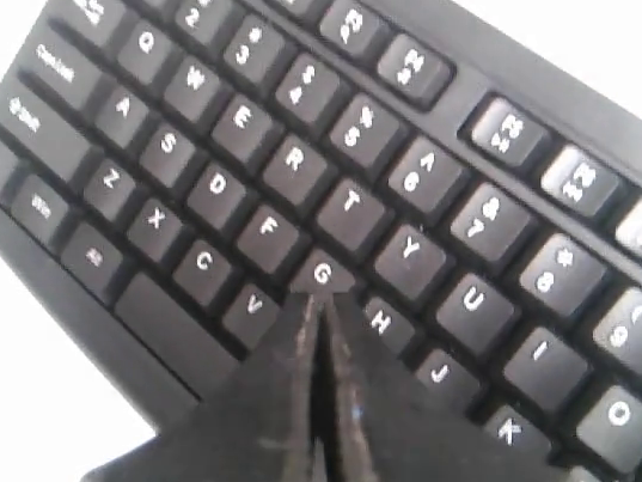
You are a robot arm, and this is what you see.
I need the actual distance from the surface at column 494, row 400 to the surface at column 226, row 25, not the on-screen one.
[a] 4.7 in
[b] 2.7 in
a

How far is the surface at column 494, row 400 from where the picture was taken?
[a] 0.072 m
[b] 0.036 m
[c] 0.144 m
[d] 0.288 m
c

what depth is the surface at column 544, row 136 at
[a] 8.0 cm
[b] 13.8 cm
b

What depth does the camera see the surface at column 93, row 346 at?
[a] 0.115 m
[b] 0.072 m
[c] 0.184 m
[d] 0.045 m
c

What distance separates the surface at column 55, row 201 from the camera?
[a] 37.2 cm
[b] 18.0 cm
b

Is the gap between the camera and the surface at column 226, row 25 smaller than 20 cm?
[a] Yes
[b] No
a

